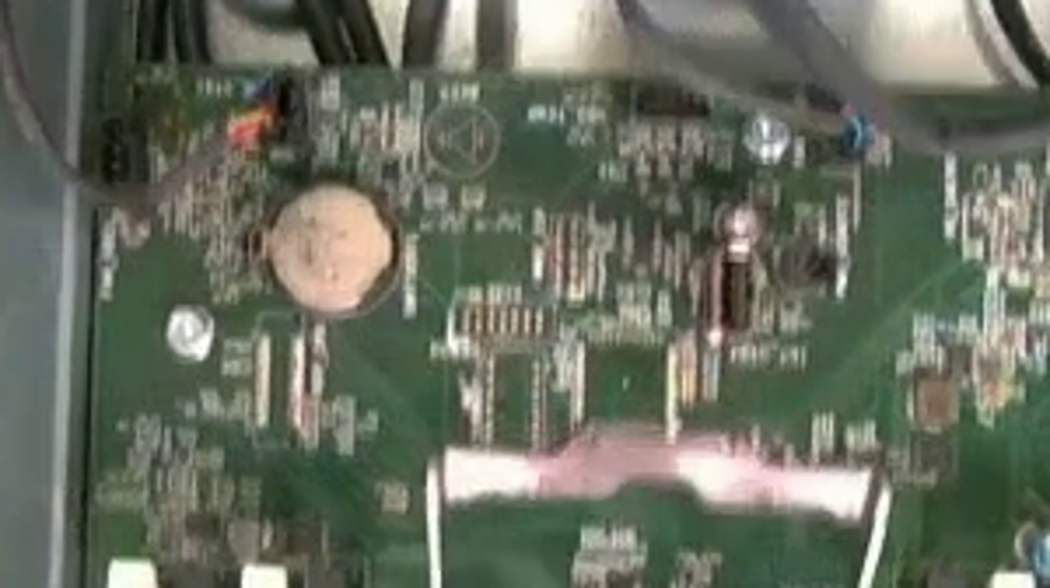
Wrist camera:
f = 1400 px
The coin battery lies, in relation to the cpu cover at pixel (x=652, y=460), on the left side of it in the image.
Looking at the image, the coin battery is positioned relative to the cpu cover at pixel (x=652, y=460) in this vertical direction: up.
